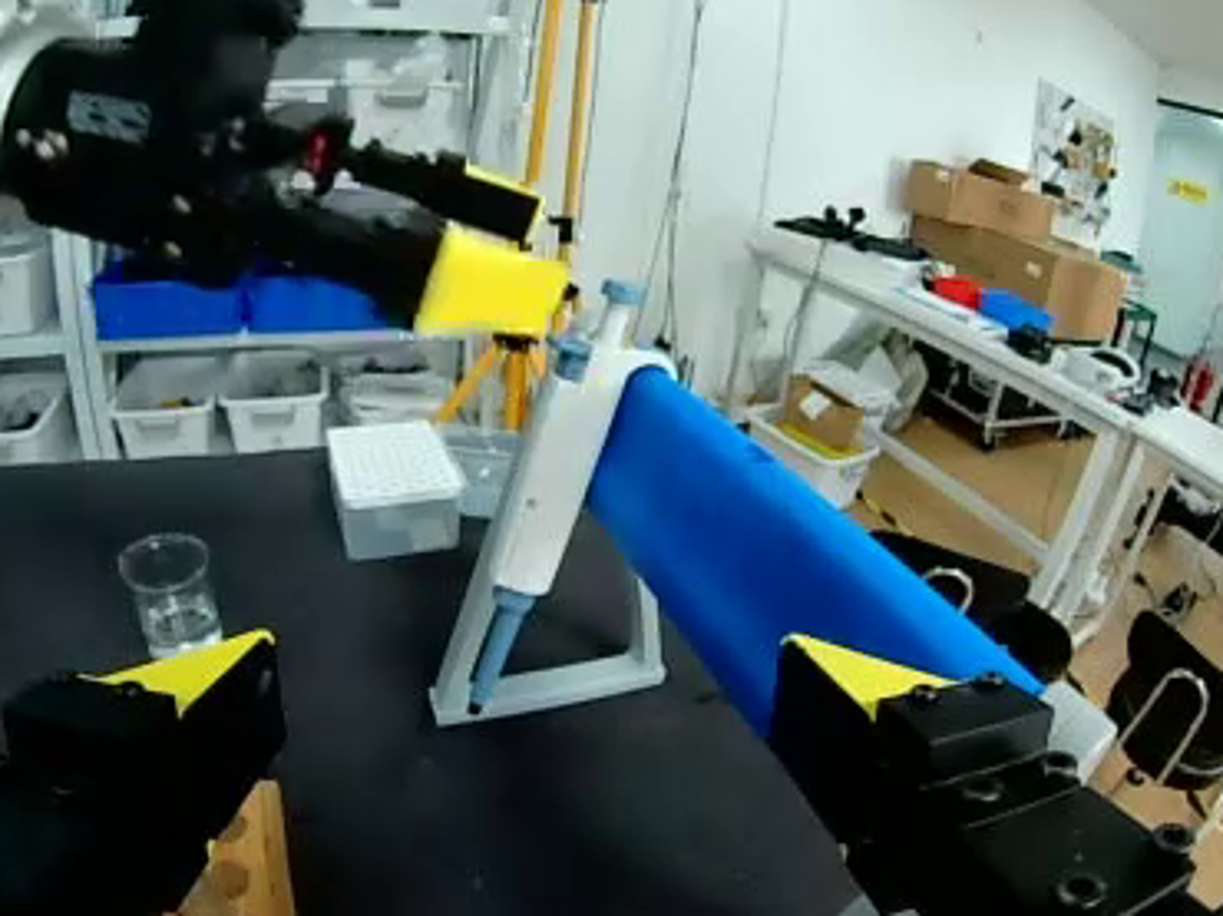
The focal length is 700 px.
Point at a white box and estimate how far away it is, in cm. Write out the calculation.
Pixel: (391, 471)
Endpoints: (334, 497), (461, 479)
Size in the image = sqrt((461 - 334)^2 + (497 - 479)^2) = 128 px
Real size: about 11.0 cm
Distance from the camera = focal length * real size / size in the image = 700 * 11.0 / 128 = 60.2 cm
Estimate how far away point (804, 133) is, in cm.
264.9
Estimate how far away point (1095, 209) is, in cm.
344.8
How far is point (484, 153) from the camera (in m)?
2.074
